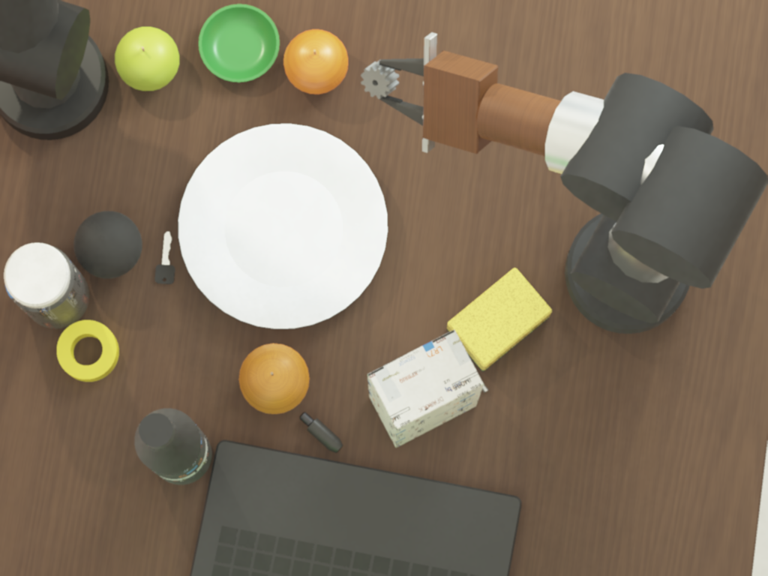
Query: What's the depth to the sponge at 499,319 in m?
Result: 2.04 m
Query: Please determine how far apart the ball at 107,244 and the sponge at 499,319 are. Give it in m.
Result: 0.39 m
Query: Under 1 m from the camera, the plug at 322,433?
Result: No
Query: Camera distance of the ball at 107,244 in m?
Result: 2.02 m
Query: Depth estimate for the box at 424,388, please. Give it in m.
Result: 1.89 m
